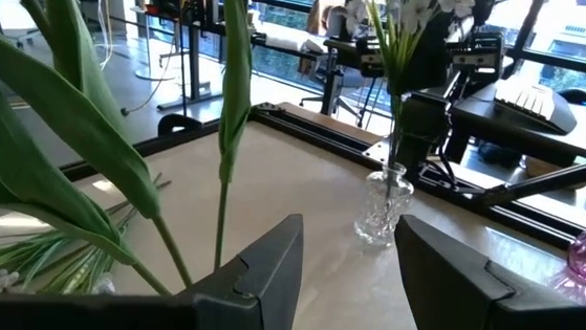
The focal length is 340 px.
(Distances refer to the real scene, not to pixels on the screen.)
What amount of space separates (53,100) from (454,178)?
1.990 ft

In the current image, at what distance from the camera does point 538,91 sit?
3.216 ft

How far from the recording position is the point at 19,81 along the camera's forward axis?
121 mm

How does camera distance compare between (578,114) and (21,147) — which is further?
(578,114)

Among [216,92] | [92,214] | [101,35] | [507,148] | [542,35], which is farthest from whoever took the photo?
[101,35]

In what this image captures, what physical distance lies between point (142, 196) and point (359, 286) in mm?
303

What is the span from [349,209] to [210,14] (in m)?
2.257

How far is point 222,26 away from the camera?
2404mm

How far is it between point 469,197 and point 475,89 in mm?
568

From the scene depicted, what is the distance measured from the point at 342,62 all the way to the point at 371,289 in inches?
33.64

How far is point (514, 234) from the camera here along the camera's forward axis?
520 millimetres

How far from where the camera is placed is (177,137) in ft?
2.104

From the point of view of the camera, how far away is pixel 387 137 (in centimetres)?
76.1

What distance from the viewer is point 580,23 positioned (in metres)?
2.371

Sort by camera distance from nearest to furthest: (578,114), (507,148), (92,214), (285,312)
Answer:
(285,312) → (92,214) → (507,148) → (578,114)

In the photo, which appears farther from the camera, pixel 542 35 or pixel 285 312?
pixel 542 35

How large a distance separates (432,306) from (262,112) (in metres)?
0.752

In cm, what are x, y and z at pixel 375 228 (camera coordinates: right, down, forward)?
(11.2, 8.6, 45.1)

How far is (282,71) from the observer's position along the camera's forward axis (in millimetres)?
3628

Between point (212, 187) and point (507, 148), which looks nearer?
point (212, 187)

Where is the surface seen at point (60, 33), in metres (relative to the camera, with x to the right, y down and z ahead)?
(-0.085, -0.048, 0.128)

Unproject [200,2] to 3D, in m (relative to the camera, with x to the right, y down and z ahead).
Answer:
(-0.624, -1.104, 2.357)

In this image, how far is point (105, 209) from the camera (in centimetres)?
45.7
